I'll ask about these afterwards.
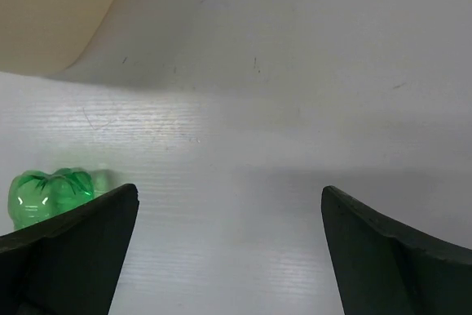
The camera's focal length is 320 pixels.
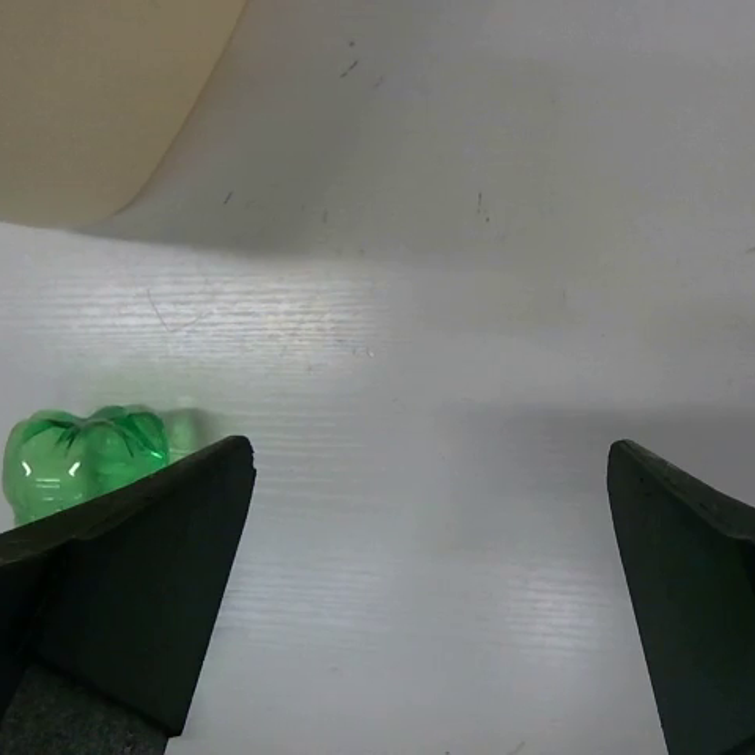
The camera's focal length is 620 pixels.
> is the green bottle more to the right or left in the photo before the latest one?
left
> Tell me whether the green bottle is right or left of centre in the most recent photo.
left
